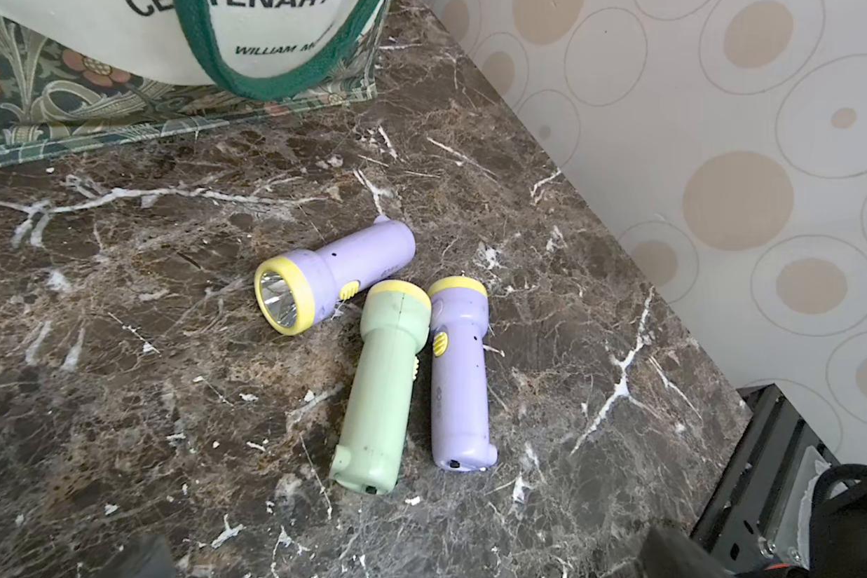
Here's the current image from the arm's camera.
1. If the gripper fingers can only open to 0.019 meters, is the lilac flashlight at pixel column 460, row 414 too wide to fit between them? Return a boolean.
True
2. left or right: which way does the lilac flashlight at pixel column 460, row 414 go to reach the tote bag at pixel column 91, row 8?
left
3. Is the pale green flashlight at pixel column 394, row 321 to the right of the tote bag at pixel column 91, row 8 or to the left of it, in the image?
right
4. If the robot picked up the pale green flashlight at pixel column 394, row 321 and carried it over to the tote bag at pixel column 91, row 8, would it move up or down in the image?
up
5. Is the measured width of the pale green flashlight at pixel column 394, row 321 above 0.06 meters? Return a boolean.
False
6. To put the lilac flashlight at pixel column 460, row 414 at the pale green flashlight at pixel column 394, row 321, which way in the frame must it move? Answer with up or down.
up
